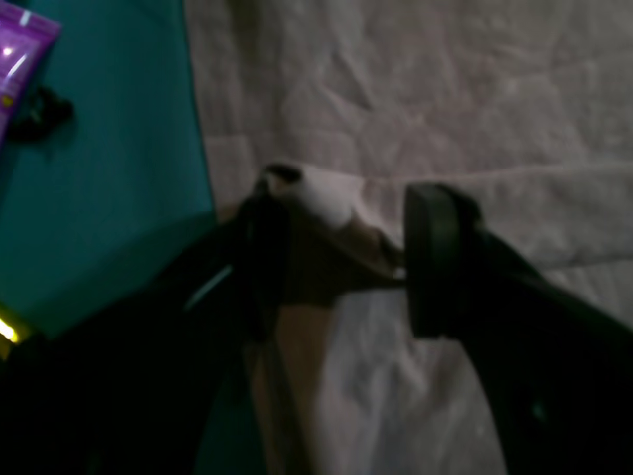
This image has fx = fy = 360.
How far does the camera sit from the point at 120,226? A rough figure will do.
I'd say 6 inches.

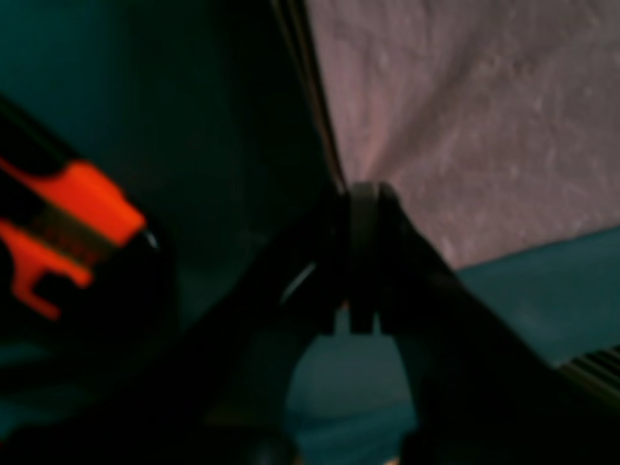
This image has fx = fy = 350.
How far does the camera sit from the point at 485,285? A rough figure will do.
I'd say 6 inches.

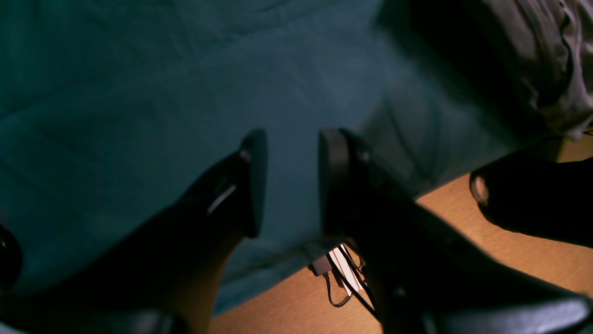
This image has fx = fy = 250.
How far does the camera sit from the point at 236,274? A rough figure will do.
I'd say 8 inches.

